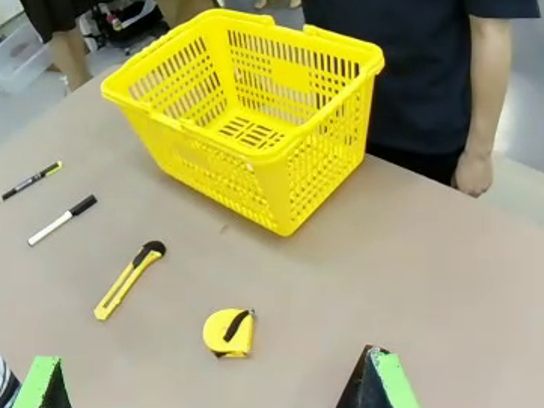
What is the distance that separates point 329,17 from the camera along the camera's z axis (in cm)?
88.8

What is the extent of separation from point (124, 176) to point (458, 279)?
568 mm

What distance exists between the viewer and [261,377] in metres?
0.617

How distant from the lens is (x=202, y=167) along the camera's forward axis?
74.4 centimetres

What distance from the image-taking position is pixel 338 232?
745mm

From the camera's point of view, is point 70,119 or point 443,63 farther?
point 70,119

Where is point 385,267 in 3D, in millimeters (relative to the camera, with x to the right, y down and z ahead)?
(146, 81, 691)

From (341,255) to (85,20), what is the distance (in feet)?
10.032

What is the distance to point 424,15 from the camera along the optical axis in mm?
777

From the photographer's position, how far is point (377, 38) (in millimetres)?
842

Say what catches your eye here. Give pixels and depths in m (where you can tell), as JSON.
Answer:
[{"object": "stapler", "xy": [348, 405]}, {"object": "tape measure", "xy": [231, 331], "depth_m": 0.641}]

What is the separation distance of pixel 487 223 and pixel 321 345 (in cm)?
28.1

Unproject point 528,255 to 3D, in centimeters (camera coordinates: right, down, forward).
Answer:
(33.5, 6.6, 66.1)

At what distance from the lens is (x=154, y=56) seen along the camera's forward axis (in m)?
0.822

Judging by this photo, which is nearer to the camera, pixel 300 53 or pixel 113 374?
pixel 113 374

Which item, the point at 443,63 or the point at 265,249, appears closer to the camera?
the point at 265,249

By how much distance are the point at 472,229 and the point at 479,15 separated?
306 mm

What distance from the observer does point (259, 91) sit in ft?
2.980
